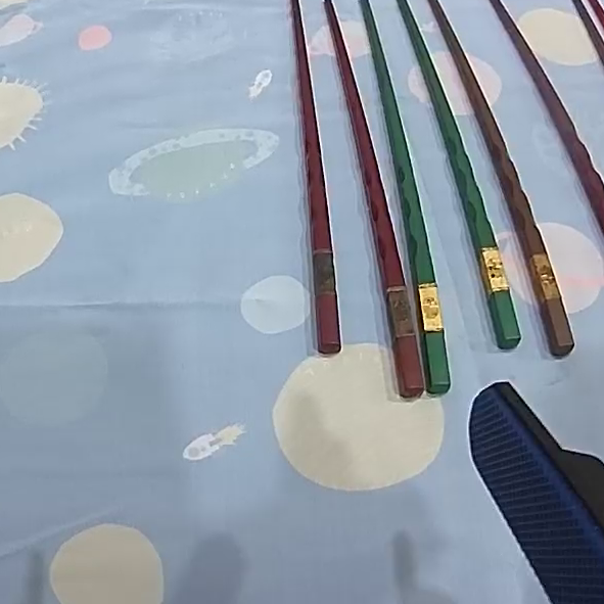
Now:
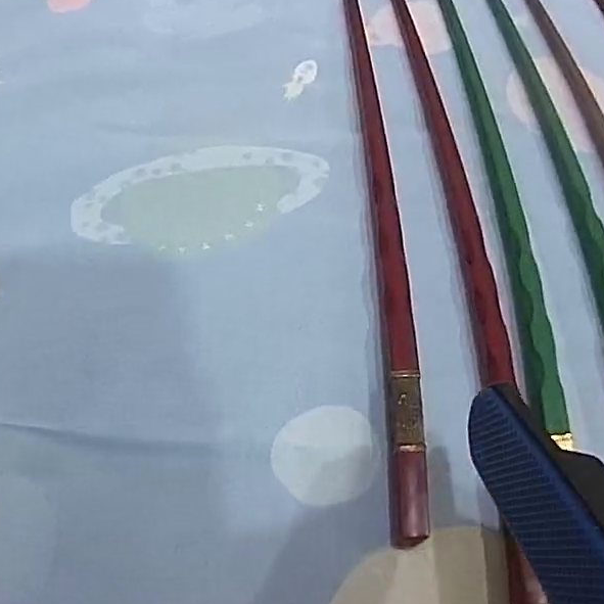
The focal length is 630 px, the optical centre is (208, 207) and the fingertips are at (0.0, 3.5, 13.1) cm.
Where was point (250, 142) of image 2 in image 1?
[225, 127]
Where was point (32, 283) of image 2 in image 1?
[86, 224]
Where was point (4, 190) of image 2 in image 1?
[62, 170]
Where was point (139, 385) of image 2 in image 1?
[156, 274]
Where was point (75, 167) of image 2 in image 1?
[108, 151]
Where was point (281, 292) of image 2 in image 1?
[245, 214]
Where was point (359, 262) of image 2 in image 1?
[296, 193]
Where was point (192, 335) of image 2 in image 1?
[190, 243]
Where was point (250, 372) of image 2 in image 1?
[227, 261]
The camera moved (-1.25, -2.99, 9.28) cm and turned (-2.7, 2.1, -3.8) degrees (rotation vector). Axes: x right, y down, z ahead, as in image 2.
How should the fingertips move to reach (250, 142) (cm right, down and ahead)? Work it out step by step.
In image 1: (225, 127)
Lens distortion: small
Corrected for the turn = (225, 127) rotated by (2.7, -2.1, 3.8) degrees = (208, 97)
Shift in y = 97 - 142 = -45 px
Pixels from centre = 97 - 207 = -110 px
Depth = (focal length · move down - pixels from centre · move ahead) / shift = (630 · (-2.99) - (-110) · 9.28) / (-45) = (-1883.7 - (-1020.8)) / (-45) = -862.9 / (-45) = 19.2 cm
Right of the camera = (x - centre x) · depth / focal length = (250 - 208) · 19.2 / 630 = 1.3 cm
Down from the camera = (y - centre y) · depth / focal length = (142 - 207) · 19.2 / 630 = -2.0 cm
Offset = (right, down, depth) - fingertips = (1.3, -2.0, 19.2) - (0.0, 3.5, 13.1) = (1.3, -5.5, 6.1) cm
Is that point where the fingertips would close? no
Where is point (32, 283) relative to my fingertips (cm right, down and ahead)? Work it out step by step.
In image 1: (86, 224)
Lens distortion: small
Corrected for the turn = (86, 224) rotated by (2.7, -2.1, 3.8) degrees = (62, 185)
Shift in y = 185 - 283 = -98 px
Pixels from centre = 185 - 207 = -22 px
Depth = (focal length · move down - pixels from centre · move ahead) / shift = (630 · (-2.99) - (-22) · 9.28) / (-98) = (-1883.7 - (-204.16)) / (-98) = -1679.54 / (-98) = 17.1 cm
Right of the camera = (x - centre x) · depth / focal length = (32 - 208) · 17.1 / 630 = -4.8 cm
Down from the camera = (y - centre y) · depth / focal length = (283 - 207) · 17.1 / 630 = 2.1 cm
Offset = (right, down, depth) - fingertips = (-4.8, 2.1, 17.1) - (0.0, 3.5, 13.1) = (-4.8, -1.4, 4.0) cm
Is that point where the fingertips would close? no
